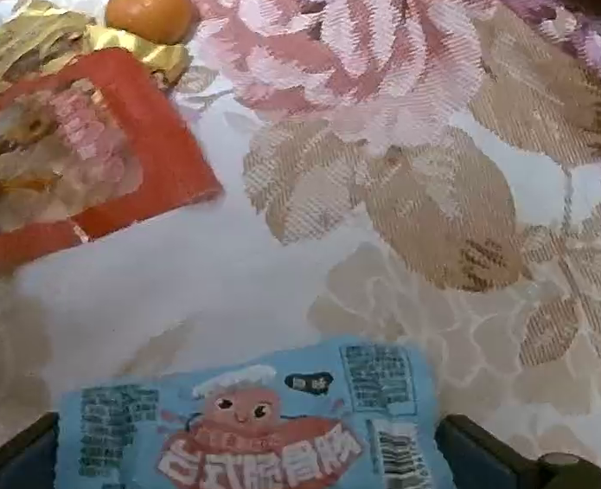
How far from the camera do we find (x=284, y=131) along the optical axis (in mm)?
213

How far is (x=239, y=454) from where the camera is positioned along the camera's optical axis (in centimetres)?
12.4

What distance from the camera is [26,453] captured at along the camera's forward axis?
0.106 m

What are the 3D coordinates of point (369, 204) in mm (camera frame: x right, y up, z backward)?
(21, 12, -196)

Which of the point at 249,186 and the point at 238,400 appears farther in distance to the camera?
the point at 249,186

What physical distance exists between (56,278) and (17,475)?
8.5cm

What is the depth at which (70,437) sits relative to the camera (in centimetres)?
12.2

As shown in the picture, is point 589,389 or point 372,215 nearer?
point 589,389

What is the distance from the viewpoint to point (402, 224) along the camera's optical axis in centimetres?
19.2

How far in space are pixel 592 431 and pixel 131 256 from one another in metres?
0.138

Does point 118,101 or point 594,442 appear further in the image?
point 118,101

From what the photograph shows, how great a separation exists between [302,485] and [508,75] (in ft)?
0.489

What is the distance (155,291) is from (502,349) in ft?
0.319

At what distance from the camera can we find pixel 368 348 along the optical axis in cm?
14.6

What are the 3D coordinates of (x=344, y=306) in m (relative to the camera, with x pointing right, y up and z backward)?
(0.012, -0.017, -0.175)

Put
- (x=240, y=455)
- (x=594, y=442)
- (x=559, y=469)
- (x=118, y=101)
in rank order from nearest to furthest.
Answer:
(x=559, y=469)
(x=240, y=455)
(x=594, y=442)
(x=118, y=101)

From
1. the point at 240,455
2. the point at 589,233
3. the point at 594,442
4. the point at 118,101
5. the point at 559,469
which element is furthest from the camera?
the point at 118,101

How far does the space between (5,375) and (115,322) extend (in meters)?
0.034

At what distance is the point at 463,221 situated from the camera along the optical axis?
7.60 inches

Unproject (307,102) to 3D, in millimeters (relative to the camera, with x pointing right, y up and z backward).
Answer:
(3, 50, -221)

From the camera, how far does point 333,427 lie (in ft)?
0.423

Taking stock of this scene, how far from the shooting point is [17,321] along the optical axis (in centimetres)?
16.6
